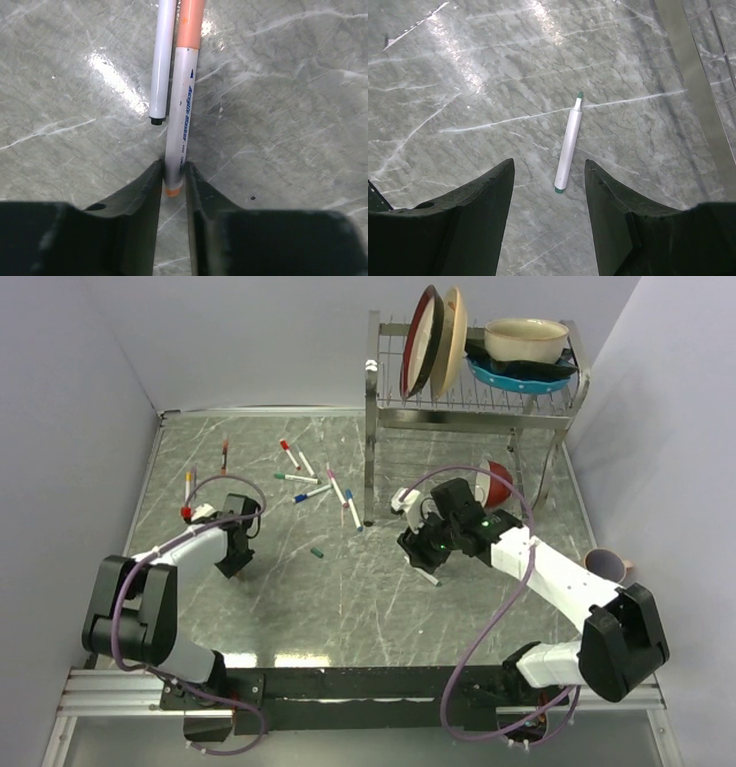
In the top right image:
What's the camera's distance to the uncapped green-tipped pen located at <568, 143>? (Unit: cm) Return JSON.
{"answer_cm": 24.0}

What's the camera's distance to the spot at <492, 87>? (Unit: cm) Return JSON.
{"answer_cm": 23.4}

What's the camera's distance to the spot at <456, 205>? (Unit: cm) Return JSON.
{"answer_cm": 7.4}

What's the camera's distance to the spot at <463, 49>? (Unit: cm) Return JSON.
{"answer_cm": 22.6}

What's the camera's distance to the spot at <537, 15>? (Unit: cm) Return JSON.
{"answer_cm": 22.0}

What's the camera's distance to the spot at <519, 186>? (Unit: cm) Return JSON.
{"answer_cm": 25.8}

